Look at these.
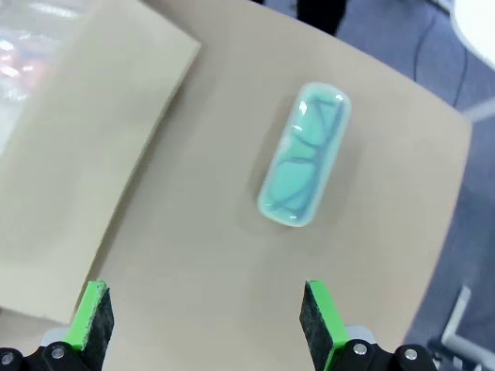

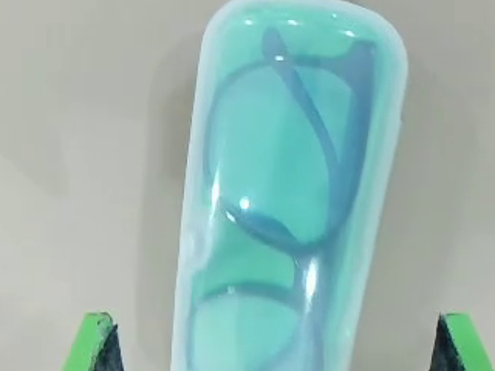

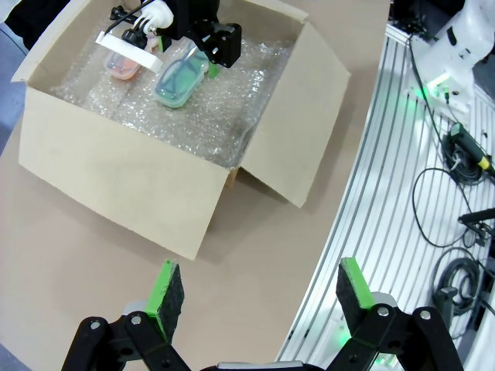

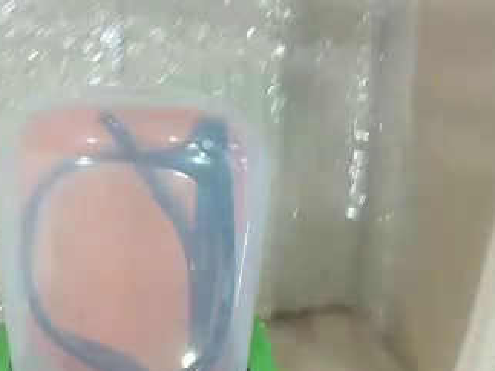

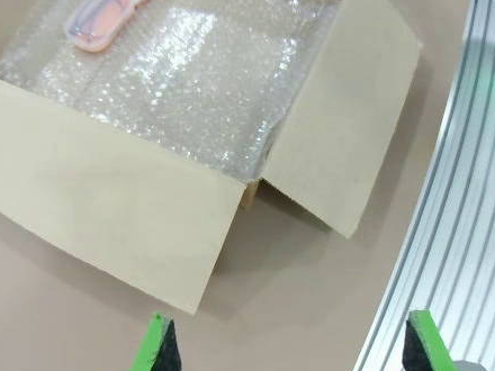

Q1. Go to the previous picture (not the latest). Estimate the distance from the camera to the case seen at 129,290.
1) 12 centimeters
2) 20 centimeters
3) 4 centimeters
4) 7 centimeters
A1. 1

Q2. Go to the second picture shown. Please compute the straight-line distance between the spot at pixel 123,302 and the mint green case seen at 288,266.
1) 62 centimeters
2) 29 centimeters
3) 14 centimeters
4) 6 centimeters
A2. 4

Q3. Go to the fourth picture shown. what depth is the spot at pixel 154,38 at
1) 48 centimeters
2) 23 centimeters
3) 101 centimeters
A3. 2

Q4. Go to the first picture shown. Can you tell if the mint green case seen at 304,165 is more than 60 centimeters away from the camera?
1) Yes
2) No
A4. 2

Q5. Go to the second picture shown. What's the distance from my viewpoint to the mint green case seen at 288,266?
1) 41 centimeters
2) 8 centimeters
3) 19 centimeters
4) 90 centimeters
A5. 3

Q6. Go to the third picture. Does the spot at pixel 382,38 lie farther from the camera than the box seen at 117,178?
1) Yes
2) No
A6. 1

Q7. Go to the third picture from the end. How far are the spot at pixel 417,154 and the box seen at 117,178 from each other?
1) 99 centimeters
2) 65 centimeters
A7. 2

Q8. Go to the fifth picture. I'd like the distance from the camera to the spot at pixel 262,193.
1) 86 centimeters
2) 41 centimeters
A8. 2

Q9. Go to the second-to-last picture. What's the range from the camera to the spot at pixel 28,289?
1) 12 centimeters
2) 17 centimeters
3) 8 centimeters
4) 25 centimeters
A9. 1

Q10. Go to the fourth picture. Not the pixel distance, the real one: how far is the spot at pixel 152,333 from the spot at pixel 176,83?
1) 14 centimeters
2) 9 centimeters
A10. 1

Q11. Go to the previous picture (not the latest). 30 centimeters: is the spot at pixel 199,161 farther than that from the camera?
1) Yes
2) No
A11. 2

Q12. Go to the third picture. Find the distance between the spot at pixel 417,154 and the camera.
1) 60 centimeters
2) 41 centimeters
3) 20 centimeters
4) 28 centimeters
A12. 1

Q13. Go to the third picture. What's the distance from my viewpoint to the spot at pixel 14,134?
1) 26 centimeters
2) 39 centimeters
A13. 2

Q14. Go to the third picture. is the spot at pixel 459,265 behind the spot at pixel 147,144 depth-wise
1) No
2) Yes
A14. 2

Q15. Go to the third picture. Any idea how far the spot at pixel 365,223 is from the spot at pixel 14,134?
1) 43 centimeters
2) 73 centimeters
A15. 2

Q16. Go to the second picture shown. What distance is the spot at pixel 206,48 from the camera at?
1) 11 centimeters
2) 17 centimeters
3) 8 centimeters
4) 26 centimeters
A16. 2

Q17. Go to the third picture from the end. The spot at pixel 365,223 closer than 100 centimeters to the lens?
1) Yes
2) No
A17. 1

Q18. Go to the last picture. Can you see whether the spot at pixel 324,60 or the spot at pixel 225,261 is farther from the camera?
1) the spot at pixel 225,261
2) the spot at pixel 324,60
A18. 1

